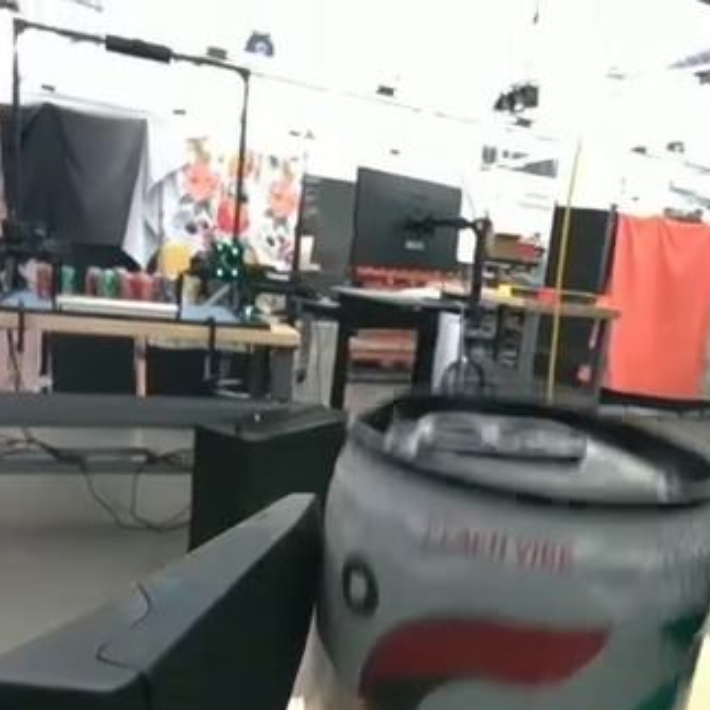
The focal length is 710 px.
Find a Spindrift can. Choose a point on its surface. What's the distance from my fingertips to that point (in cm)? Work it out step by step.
Where the fingertips would meet: pixel (518, 526), depth ≈ 11.0 cm
Spindrift can: pixel (522, 517), depth ≈ 7.4 cm
Forward = object depth - fingertip depth = 7.4 - 11.0 = -3.6 cm
Right of the fingertips ≈ -0.3 cm
Down from the fingertips ≈ -0.7 cm
Total distance = sqrt(forward^2 + right^2 + down^2) = sqrt((-3.6)^2 + (-0.3)^2 + (-0.7)^2) = 3.7 cm
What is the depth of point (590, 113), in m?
4.942
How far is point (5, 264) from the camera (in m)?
2.531
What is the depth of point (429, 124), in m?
4.987
